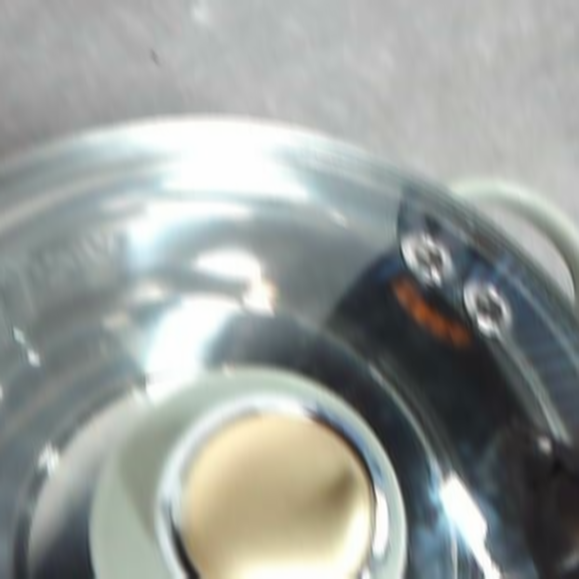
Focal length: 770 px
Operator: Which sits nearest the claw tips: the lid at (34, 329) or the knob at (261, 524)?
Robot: knob
